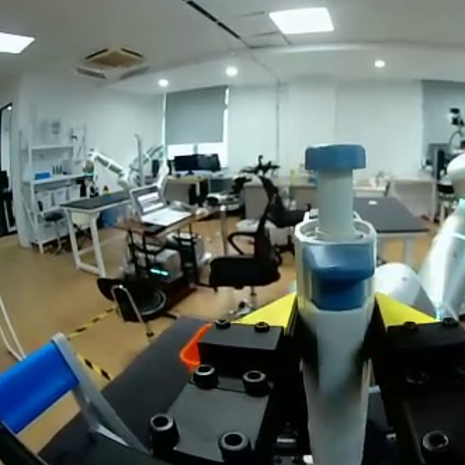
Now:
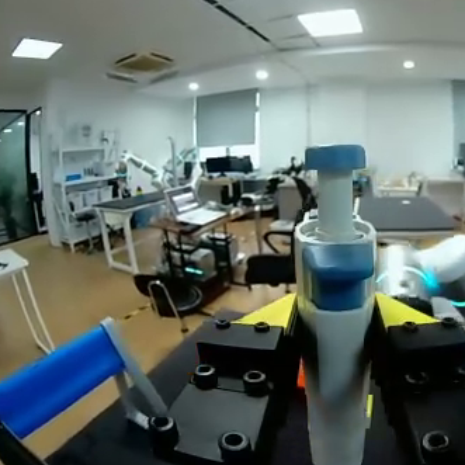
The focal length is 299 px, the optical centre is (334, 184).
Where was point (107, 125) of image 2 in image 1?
[76, 122]
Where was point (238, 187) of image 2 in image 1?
[205, 186]
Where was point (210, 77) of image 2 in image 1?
[179, 74]
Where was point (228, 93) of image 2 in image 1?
[197, 90]
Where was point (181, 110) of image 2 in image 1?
[150, 107]
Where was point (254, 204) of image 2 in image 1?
[220, 204]
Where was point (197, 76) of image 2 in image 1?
[166, 72]
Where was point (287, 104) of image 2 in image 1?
[256, 102]
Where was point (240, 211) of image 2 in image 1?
[206, 211]
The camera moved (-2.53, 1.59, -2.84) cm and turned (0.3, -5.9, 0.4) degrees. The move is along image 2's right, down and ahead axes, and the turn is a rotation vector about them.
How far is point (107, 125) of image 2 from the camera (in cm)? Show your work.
Same point in image 1: (76, 122)
Lens distortion: too large to triangulate
Estimated depth ≈ 382.2 cm
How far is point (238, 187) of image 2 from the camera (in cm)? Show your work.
Same point in image 1: (205, 186)
Lens distortion: too large to triangulate
Estimated depth ≈ 541.5 cm
